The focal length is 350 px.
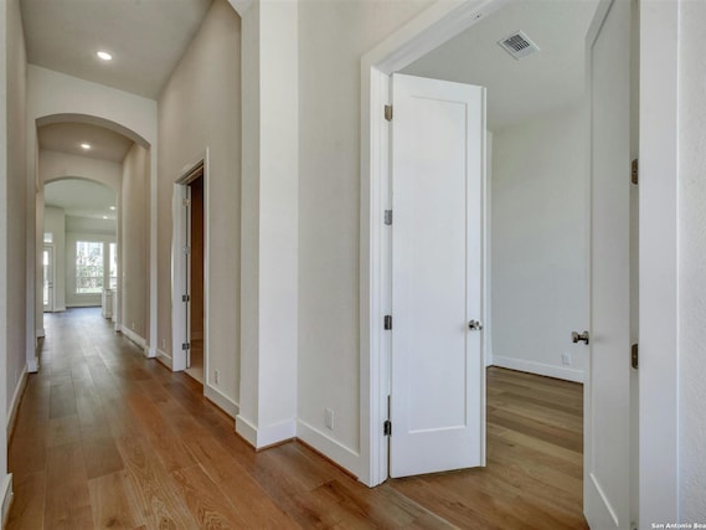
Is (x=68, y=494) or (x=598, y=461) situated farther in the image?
(x=68, y=494)

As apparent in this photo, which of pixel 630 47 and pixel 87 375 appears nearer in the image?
pixel 630 47

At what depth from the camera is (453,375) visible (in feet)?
7.18

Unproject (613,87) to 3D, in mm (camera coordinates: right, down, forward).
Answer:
(1058, -720, 1415)

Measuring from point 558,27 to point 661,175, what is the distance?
2.39m

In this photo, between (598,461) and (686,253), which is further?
(598,461)

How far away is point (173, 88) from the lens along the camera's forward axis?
4516 mm

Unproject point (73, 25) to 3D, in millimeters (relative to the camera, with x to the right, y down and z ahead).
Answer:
(-2850, -2449, 3696)

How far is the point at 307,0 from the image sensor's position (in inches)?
102

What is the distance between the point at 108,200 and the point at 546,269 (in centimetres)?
1145

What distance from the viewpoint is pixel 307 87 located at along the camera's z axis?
2593mm

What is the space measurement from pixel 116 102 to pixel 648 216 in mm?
5937

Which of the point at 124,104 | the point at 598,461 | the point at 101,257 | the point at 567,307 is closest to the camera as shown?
the point at 598,461

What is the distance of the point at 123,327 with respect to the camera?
7.16 m

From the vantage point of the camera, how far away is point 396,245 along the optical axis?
2059 mm

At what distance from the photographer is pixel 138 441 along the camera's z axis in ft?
8.50

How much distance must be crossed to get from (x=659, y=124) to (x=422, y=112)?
4.23 ft

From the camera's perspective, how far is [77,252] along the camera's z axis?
13.5m

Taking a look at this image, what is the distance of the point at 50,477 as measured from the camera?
214 centimetres

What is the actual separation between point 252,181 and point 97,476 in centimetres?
207

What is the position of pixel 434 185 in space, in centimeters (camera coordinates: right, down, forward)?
(50, -49, 216)

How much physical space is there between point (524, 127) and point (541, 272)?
6.06 ft

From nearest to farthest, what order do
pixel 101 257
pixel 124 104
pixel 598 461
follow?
pixel 598 461 < pixel 124 104 < pixel 101 257
